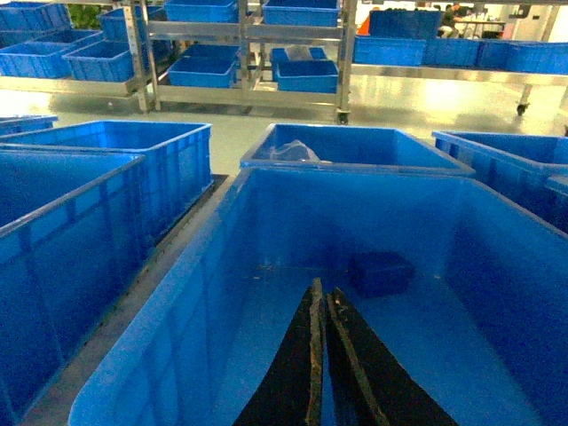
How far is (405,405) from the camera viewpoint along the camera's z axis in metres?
0.060

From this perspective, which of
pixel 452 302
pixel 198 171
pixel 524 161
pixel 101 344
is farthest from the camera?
pixel 198 171

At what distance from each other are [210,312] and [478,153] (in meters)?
0.633

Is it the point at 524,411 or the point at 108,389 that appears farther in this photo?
the point at 524,411

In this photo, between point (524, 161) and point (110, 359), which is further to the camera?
point (524, 161)

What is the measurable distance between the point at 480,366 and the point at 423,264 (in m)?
0.183

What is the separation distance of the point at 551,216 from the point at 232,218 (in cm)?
44.9

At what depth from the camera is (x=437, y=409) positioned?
6.2 centimetres

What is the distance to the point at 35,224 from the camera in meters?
0.314

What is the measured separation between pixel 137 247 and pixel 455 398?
45.3 cm

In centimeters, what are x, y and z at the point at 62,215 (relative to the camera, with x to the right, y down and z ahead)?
(-22.7, -0.7, 35.3)

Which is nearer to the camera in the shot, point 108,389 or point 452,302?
point 108,389

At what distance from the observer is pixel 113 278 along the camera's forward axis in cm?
46.3

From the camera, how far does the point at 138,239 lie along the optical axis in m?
0.541

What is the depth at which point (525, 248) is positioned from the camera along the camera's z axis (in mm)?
354

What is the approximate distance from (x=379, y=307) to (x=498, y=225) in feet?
0.566

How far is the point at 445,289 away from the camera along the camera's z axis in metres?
0.498

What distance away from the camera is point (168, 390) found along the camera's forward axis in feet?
0.654

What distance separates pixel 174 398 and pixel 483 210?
396mm

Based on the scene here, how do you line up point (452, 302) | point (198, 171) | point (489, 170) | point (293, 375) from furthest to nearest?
point (198, 171) → point (489, 170) → point (452, 302) → point (293, 375)

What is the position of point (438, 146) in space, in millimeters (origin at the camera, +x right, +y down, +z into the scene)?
(375, -193, 910)

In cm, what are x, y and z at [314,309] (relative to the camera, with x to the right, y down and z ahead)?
(0.6, 2.2, 8.9)

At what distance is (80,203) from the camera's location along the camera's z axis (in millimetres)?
383
